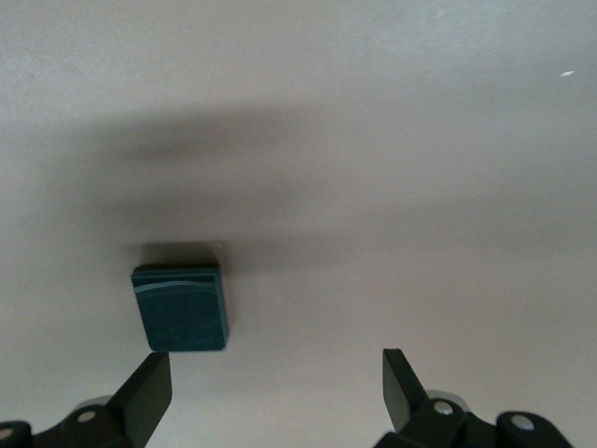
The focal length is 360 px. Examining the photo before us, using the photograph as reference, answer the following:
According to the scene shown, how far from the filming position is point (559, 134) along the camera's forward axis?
26.5cm

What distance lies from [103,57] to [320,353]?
30.0cm

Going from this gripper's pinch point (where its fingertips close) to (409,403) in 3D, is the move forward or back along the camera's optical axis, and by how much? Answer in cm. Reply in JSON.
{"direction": "back", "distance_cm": 5.2}

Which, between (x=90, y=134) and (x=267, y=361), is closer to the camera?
(x=90, y=134)

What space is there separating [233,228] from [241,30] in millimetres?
145

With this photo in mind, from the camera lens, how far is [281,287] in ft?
1.04

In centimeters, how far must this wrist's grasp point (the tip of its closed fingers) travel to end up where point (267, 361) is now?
19.9

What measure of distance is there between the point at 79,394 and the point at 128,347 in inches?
3.38

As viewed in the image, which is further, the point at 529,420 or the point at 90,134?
the point at 90,134

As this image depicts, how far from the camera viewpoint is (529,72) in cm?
24.9

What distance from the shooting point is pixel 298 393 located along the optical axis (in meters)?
0.36

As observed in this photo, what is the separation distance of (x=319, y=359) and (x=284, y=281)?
0.09 meters

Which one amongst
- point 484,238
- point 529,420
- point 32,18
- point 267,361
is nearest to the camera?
point 529,420

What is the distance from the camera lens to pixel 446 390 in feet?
1.18

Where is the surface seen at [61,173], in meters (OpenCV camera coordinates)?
(-0.186, -0.041, 0.278)

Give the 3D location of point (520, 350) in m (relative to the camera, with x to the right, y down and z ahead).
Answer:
(0.209, 0.119, 0.341)

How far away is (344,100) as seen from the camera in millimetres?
257

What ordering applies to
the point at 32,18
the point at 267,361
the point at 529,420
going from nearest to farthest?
the point at 529,420, the point at 32,18, the point at 267,361

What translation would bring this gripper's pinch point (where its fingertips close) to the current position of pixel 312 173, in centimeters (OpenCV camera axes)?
(2.0, -10.0, 11.4)

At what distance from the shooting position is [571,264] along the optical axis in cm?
30.6

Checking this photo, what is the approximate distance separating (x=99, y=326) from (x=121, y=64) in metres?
0.23

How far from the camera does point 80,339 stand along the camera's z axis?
339mm

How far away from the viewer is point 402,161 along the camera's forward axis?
0.27 metres

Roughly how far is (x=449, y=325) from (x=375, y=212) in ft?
0.44

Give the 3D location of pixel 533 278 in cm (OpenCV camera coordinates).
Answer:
(20.2, 4.6, 31.1)

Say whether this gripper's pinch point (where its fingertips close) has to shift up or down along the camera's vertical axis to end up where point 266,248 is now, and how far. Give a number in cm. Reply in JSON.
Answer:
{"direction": "up", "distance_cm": 4.0}
